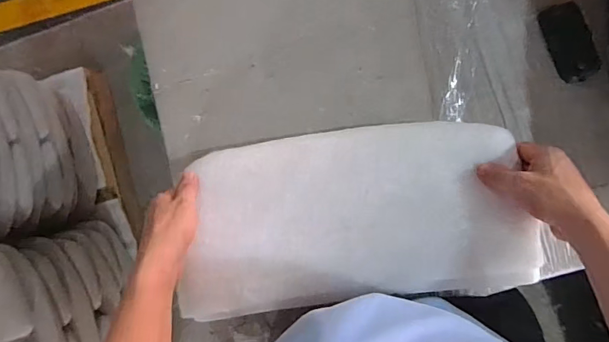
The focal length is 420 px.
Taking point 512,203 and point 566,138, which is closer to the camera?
point 512,203

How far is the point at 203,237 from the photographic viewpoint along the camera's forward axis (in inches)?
22.19

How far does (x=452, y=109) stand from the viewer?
58.2 cm

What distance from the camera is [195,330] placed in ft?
2.035

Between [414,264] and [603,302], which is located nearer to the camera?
[603,302]

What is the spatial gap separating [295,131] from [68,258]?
0.785 metres

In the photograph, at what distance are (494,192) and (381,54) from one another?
0.252m

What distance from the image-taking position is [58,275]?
3.382 feet

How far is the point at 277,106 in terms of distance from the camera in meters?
0.628

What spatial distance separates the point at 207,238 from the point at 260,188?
96mm

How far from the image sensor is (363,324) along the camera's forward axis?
0.350 m

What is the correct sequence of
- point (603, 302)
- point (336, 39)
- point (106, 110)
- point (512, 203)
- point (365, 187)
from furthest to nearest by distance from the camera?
point (106, 110), point (336, 39), point (365, 187), point (512, 203), point (603, 302)

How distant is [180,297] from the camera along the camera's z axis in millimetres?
570

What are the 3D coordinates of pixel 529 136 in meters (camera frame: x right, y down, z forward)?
(0.308, -0.047, 0.565)

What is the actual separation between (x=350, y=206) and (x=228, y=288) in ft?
0.614

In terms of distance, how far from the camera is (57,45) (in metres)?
1.545

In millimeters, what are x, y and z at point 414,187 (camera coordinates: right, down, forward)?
(141, 21, 535)

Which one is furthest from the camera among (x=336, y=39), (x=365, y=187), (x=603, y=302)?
(x=336, y=39)

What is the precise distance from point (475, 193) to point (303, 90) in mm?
279

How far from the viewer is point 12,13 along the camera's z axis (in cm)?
154.8

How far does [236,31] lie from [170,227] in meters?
0.318

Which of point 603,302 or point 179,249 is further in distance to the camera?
point 179,249

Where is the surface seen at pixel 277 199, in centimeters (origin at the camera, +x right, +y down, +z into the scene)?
(-3.4, 3.7, 55.3)
